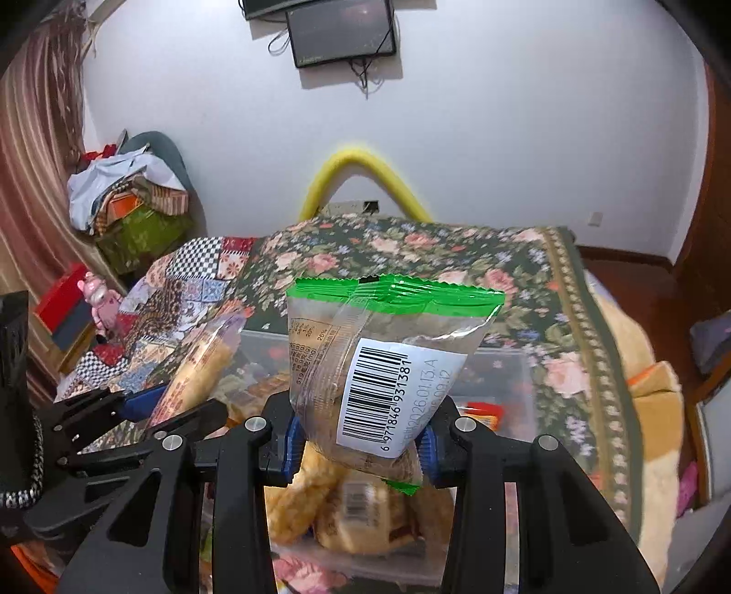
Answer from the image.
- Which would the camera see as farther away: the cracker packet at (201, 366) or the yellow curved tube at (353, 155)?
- the yellow curved tube
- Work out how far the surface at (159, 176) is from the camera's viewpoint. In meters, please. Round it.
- 0.99 m
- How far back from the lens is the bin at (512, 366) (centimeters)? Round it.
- 18 cm
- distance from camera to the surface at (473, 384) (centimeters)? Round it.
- 21 cm
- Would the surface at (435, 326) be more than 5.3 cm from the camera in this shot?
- yes
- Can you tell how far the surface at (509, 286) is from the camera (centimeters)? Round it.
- 34 cm
